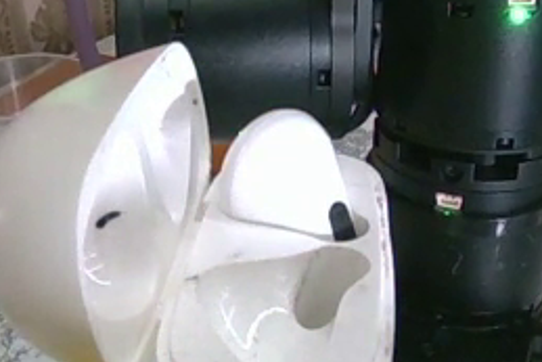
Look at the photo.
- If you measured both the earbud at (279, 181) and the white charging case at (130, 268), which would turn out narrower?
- the earbud
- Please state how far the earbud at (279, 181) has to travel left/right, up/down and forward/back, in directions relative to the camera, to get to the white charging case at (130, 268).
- left: 0.5 inches, down: 0.3 inches, back: 0.6 inches
